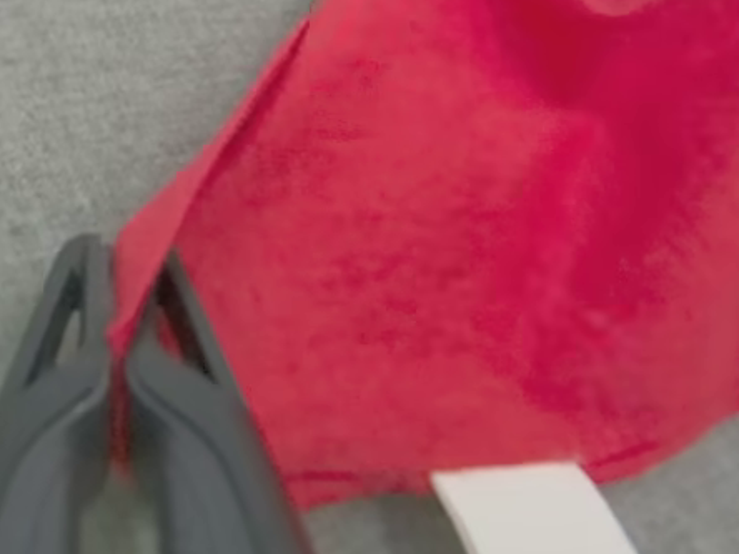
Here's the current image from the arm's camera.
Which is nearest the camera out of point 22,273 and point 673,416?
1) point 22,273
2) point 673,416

1

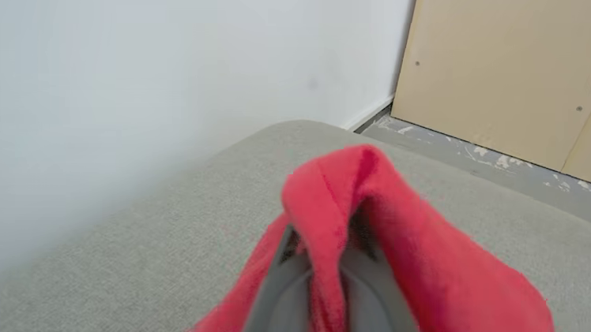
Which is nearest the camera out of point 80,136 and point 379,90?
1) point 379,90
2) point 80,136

2

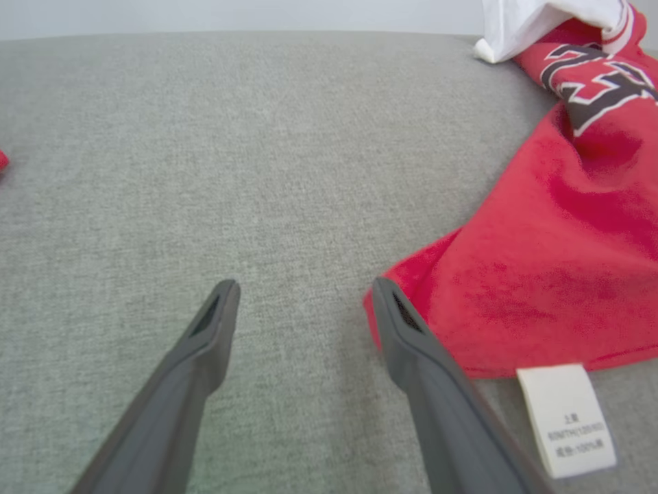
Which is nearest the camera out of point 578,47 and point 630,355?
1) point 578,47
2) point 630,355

2

